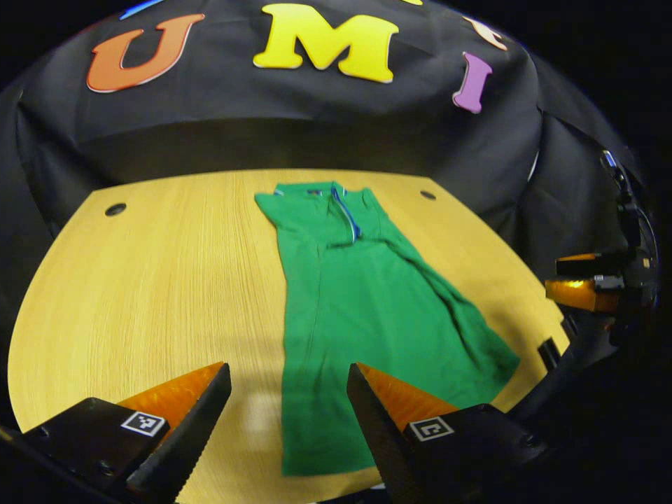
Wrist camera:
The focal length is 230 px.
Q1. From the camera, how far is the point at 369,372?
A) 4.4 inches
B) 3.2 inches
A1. A) 4.4 inches

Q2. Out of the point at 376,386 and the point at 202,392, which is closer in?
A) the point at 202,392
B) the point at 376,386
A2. A) the point at 202,392

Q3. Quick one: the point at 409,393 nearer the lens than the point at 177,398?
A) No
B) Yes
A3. A) No

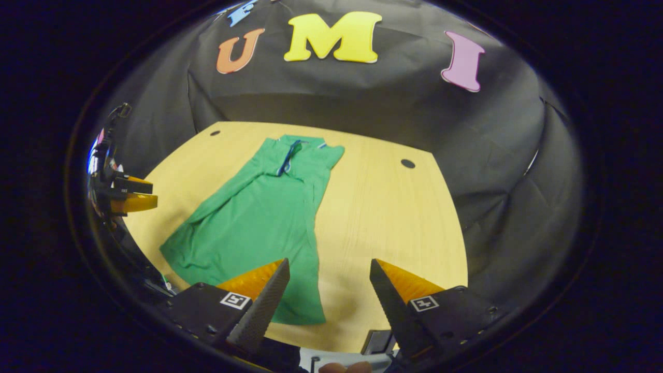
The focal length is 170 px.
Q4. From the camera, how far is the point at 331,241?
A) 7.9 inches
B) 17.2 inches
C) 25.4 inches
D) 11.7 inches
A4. D) 11.7 inches

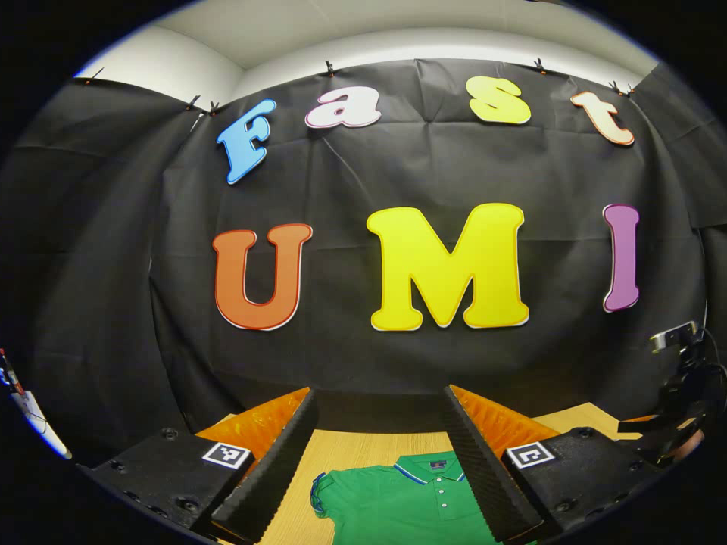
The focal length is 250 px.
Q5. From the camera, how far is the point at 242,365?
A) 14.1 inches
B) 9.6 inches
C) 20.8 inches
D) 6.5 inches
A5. C) 20.8 inches

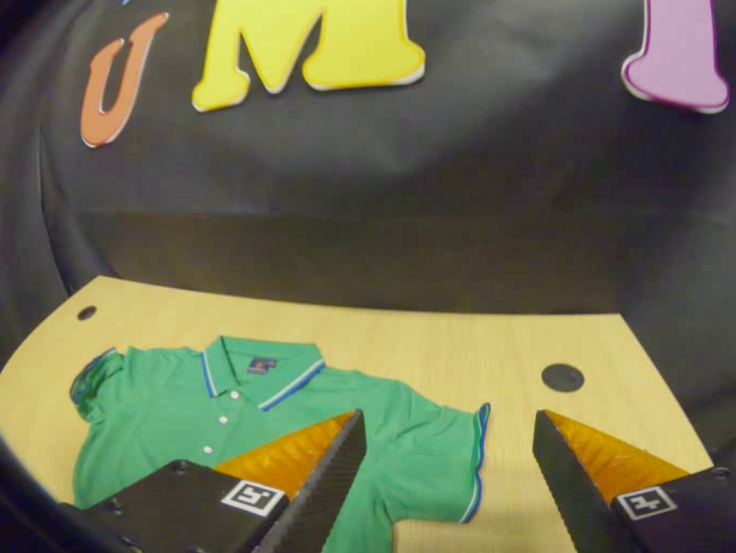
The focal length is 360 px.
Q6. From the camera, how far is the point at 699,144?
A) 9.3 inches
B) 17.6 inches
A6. A) 9.3 inches

